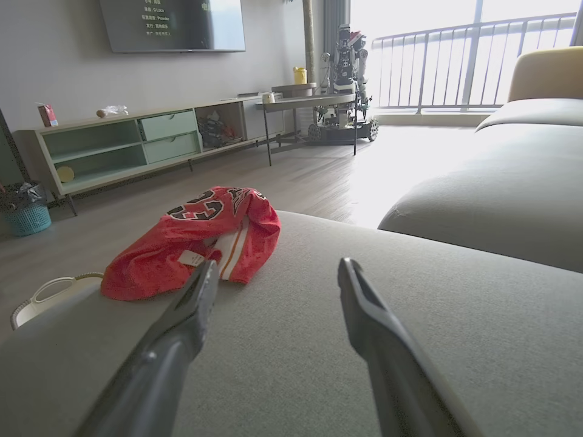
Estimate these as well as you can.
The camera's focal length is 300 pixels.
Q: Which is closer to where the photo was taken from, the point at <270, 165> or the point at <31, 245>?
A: the point at <31, 245>
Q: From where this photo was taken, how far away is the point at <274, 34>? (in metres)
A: around 2.88 m
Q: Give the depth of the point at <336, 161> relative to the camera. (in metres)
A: around 2.24 m
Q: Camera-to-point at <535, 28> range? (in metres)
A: around 2.55 m
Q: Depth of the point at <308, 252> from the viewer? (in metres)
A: around 0.41 m
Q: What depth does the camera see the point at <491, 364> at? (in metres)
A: around 0.23 m
